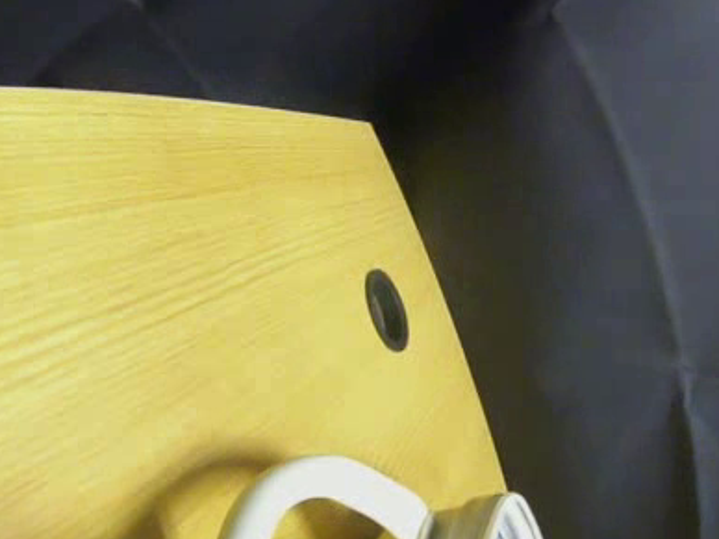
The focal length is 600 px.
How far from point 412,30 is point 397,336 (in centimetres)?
27.9

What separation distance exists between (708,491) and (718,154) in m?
0.300

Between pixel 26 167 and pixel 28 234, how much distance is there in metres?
0.024

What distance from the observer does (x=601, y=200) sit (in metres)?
0.404

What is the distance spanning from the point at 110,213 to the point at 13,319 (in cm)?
5.4

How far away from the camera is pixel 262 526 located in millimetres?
129

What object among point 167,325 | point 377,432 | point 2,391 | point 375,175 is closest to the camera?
point 2,391

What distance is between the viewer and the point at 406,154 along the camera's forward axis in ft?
1.484

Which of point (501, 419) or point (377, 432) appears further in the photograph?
point (501, 419)

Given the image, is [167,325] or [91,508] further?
[167,325]

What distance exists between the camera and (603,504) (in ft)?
1.422

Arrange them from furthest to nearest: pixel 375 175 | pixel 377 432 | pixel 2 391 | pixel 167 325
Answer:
pixel 375 175 > pixel 377 432 > pixel 167 325 > pixel 2 391

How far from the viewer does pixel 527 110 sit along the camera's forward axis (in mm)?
411

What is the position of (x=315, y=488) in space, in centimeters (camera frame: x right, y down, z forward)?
(-1.0, 6.7, 14.7)

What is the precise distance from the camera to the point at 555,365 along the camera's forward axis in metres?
0.437

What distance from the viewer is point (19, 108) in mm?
146

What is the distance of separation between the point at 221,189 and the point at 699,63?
1.217ft

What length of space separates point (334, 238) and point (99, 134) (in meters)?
0.149

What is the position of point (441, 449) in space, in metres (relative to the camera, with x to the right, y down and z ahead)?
(0.053, 0.122, 0.338)

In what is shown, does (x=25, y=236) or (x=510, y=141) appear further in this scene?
(x=510, y=141)

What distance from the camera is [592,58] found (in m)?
0.386

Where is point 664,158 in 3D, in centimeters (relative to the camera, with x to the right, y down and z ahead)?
(22.6, -9.4, 38.3)

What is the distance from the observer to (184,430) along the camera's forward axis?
6.28 inches
